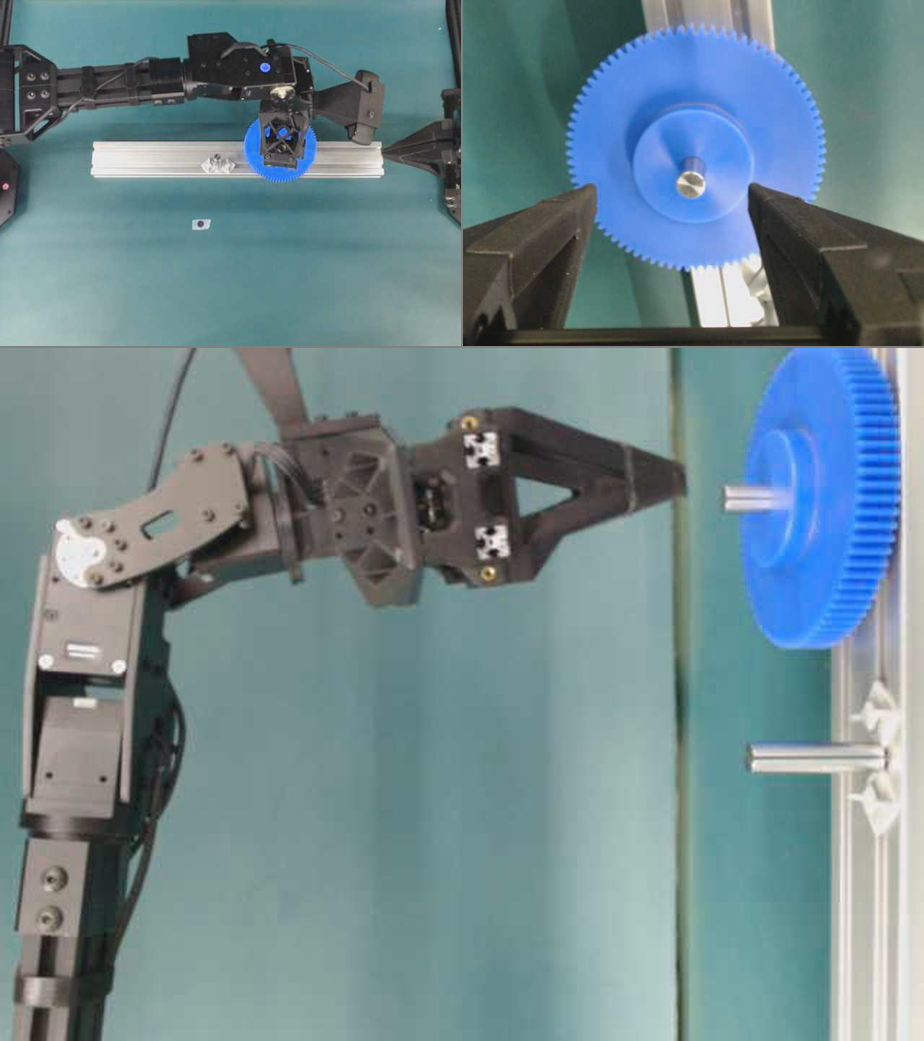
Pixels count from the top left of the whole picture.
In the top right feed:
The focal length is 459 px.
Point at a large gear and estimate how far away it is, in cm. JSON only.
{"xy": [693, 143], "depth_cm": 21.1}
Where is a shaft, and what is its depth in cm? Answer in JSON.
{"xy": [691, 184], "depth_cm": 19.9}
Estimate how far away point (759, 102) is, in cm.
21.2
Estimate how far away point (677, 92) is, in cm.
21.3
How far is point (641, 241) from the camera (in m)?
0.24
